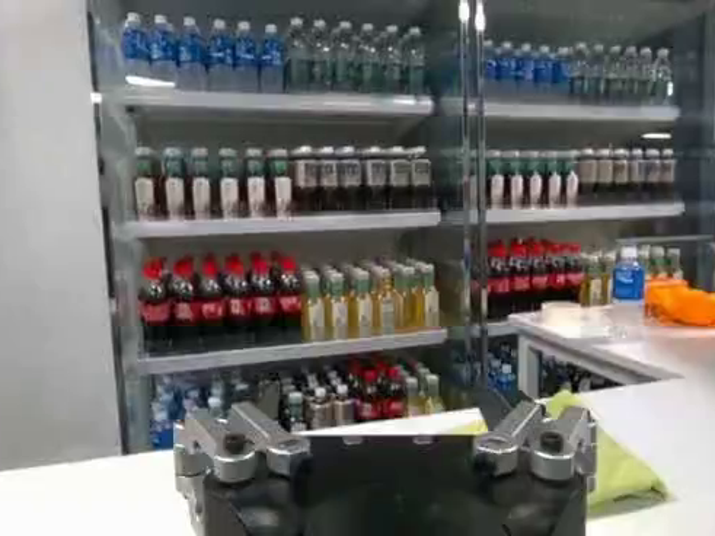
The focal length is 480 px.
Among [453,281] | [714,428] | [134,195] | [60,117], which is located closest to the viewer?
[714,428]

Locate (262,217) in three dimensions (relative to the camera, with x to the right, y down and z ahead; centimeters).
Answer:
(-26.3, -13.9, 133.3)

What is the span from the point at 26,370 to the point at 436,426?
1.646 metres

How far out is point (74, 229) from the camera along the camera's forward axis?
5.468ft

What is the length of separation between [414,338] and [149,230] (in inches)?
31.43

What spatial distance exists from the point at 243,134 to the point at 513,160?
878 millimetres

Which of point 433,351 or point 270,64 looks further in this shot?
point 433,351

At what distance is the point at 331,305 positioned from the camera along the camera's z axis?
138.3cm

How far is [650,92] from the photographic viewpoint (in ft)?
5.703

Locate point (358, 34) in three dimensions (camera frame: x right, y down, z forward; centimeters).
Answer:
(0.3, -68.0, 140.4)

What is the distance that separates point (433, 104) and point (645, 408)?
3.480 feet

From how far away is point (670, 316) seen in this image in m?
1.199

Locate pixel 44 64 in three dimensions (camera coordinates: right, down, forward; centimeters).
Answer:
(-106.1, -68.8, 160.6)

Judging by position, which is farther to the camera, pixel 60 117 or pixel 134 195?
pixel 60 117

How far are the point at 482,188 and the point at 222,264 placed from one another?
32.69 inches

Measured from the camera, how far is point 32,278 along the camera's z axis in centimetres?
165.3

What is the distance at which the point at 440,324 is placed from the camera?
58.77 inches

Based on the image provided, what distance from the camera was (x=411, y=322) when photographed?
1.463 metres

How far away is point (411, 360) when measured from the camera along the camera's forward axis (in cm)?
162.1

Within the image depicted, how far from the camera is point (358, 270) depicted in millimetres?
1445

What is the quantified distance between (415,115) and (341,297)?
620 mm

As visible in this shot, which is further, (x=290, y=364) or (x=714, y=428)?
(x=290, y=364)

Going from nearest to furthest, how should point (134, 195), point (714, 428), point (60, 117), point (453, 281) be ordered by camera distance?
point (714, 428) < point (134, 195) < point (453, 281) < point (60, 117)
